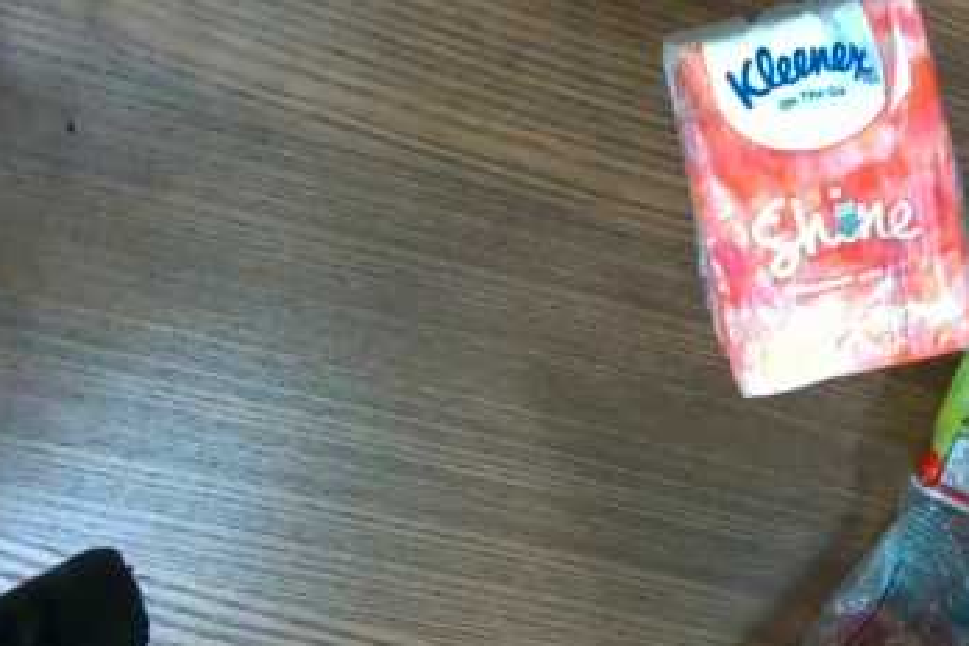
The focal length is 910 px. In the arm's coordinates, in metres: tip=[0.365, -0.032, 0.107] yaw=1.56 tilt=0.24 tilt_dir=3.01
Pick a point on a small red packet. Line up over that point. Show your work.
Small red packet: at (839, 274)
Going straight down, the gripper lands at: (580, 308)
Error right in the picture ~ 0.051 m
Error up in the picture ~ 0.016 m
Picture right, in the arm's axes = (cos(yaw), sin(yaw)) = (cos(1.56), sin(1.56)) = (0.011, 1.000)
Picture up, in the arm's axes = (-sin(yaw), cos(yaw)) = (-1.000, 0.011)
Move = error right * picture right + error up * picture up = 0.051 * (0.011, 1.000) + 0.016 * (-1.000, 0.011) = (-0.015, 0.051) m
New position = tip + move = (0.365, -0.032) + (-0.015, 0.051) = (0.350, 0.019) m
Distance to move = sqrt((-0.015)**2 + 0.051**2) = 0.053 m
Lined up before moving (within 0.02 m)? 0.053 >= 0.02, so no
